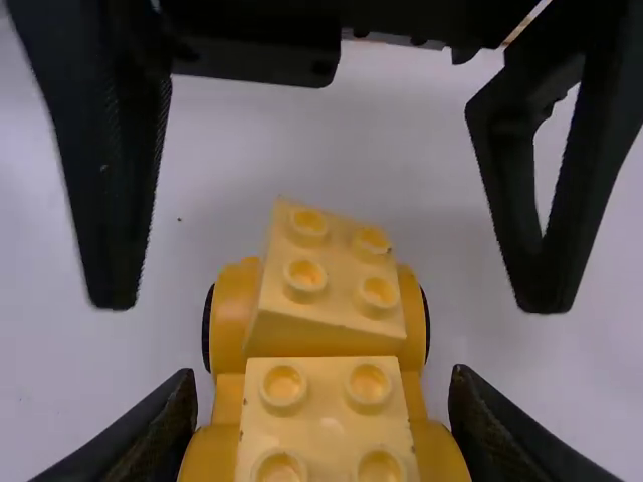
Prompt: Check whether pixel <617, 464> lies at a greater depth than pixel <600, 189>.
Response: yes

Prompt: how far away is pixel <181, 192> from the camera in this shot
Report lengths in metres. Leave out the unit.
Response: 0.182

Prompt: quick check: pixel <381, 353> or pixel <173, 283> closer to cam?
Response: pixel <381, 353>

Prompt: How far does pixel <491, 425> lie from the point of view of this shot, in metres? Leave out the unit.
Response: 0.073

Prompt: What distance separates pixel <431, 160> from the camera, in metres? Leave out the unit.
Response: 0.211

